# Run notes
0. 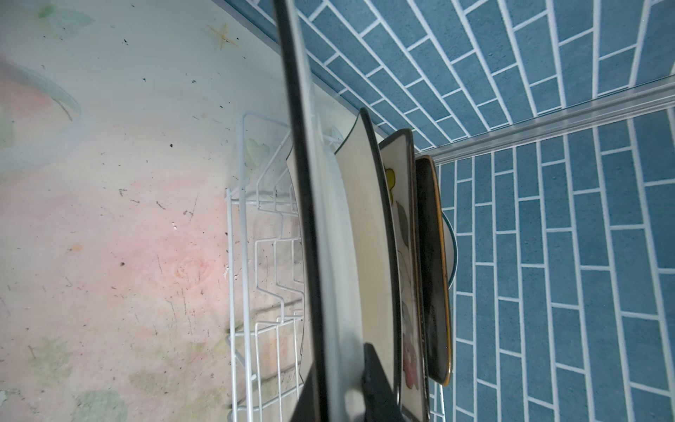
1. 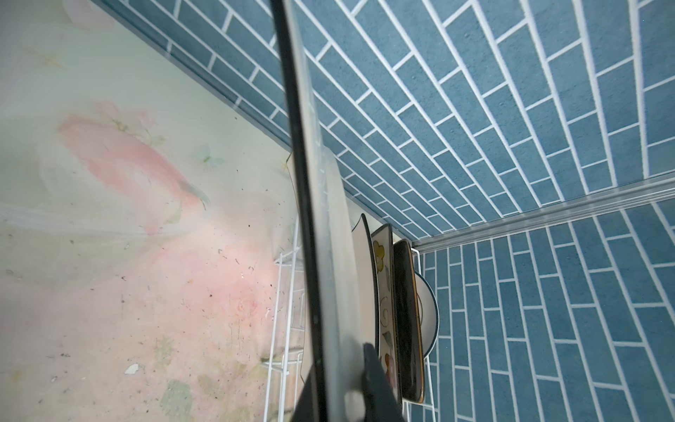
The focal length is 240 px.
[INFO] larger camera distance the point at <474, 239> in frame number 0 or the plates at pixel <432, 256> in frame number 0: the point at <474, 239> in frame number 0
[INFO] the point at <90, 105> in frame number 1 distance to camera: 31.5cm
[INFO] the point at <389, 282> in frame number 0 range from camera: 14.3cm
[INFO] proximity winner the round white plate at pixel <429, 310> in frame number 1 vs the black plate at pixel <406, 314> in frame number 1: the black plate
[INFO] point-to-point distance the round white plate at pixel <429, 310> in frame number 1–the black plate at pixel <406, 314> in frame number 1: 13.2cm
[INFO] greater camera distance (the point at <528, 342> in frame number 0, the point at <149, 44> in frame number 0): the point at <528, 342> in frame number 0
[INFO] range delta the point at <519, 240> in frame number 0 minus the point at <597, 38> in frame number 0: 16.1cm
